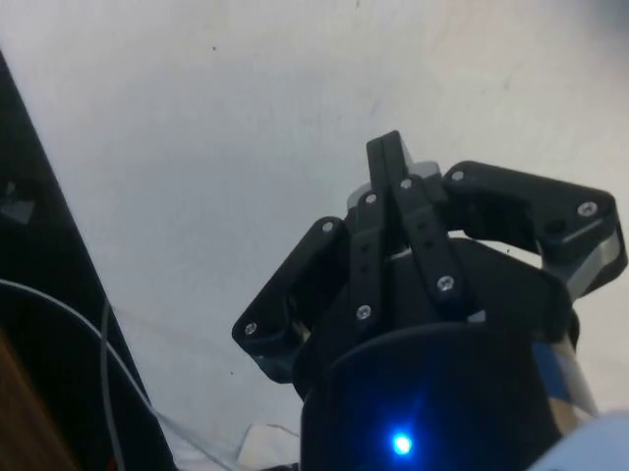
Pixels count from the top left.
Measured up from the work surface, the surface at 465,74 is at 0.000 metres.
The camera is 0.442 metres above the work surface.
